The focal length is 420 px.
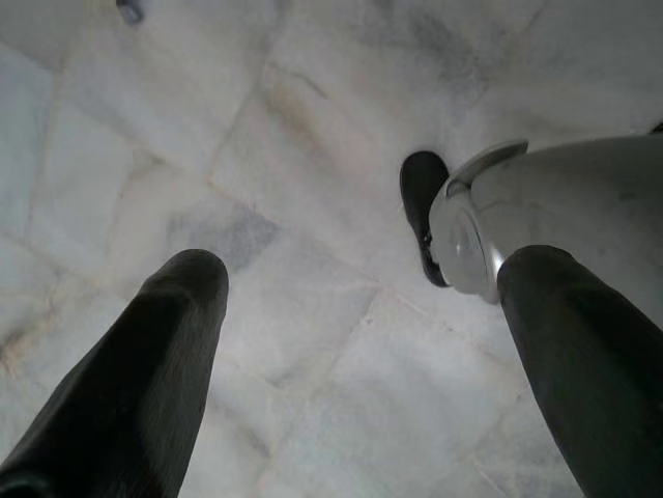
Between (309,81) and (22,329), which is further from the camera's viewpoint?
(22,329)

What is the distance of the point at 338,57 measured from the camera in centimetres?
57.3

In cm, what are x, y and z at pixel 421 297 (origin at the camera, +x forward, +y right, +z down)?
(61.1, 12.4, 7.1)

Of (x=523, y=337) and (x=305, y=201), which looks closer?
(x=523, y=337)

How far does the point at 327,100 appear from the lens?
22.60 inches

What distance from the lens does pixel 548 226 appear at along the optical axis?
161mm

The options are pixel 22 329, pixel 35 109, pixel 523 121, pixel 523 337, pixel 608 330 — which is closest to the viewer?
pixel 608 330

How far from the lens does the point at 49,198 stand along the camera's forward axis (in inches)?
25.74

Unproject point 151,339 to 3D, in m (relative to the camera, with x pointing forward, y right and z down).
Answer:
(0.067, -0.029, 0.015)

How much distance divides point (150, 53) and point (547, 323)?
667 millimetres

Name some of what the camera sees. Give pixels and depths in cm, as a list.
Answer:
- marble floor (311, 125): 58.3 cm

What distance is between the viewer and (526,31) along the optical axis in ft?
1.800

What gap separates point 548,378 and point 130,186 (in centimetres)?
66.1

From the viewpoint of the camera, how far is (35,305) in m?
0.697

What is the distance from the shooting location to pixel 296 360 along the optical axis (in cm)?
65.3

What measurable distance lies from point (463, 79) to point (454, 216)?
0.349 meters

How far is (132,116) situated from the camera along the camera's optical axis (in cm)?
60.7

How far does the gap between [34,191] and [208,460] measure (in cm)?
51.4
